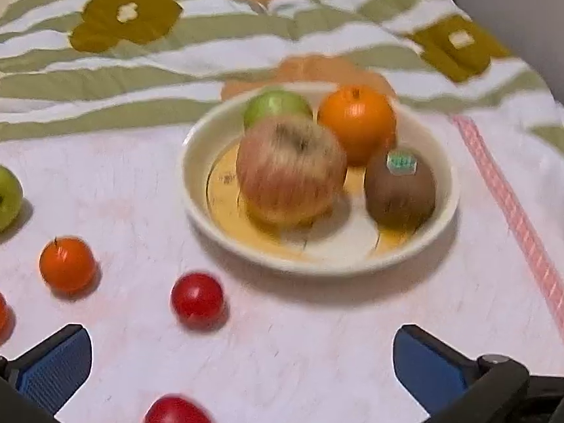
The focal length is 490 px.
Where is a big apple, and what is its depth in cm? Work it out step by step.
Pixel: (290, 170)
Edges: (236, 172), (345, 172)
Size in the image = 345 - 236 = 109 px
True size: about 6.9 cm
Distance from the camera = focal length * true size / size in the image = 490 * 6.9 / 109 = 31.0 cm
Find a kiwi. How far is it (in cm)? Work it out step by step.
Pixel: (400, 189)
Edges: (400, 147), (400, 231)
Size in the image = 231 - 147 = 84 px
True size: about 5.8 cm
Distance from the camera = focal length * true size / size in the image = 490 * 5.8 / 84 = 33.8 cm
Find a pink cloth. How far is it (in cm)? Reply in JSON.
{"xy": [298, 375], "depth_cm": 26.5}
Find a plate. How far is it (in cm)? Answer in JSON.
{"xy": [197, 198], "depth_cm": 34.0}
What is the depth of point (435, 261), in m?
0.314
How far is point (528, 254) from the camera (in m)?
0.312
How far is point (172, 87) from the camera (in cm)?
81.8
